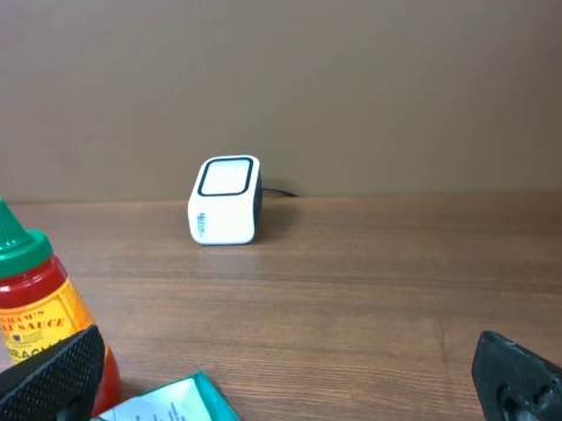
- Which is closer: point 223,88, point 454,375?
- Point 454,375 is in front.
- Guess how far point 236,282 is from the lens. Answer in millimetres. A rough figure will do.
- Roughly 445 mm.
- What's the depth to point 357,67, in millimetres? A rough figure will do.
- Looks like 535 mm.
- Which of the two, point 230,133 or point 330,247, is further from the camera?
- My answer is point 230,133.
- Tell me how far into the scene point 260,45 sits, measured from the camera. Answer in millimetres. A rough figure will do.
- Roughly 544 mm.
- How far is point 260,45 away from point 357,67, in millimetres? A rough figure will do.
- That's roughly 141 mm.
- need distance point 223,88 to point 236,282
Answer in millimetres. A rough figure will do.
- Looks like 303 mm.
